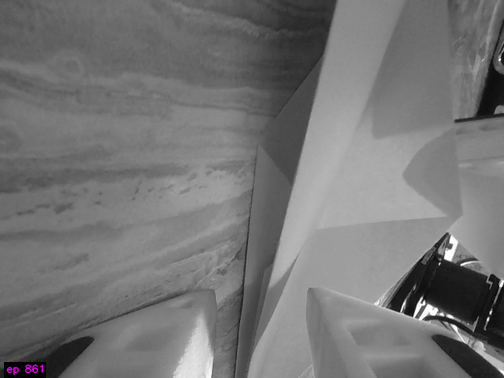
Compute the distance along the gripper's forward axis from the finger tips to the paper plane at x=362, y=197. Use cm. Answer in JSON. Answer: {"estimate_cm": 3.8}
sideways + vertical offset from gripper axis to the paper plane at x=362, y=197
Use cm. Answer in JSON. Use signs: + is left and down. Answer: {"left_cm": -3.9, "down_cm": -1.8}
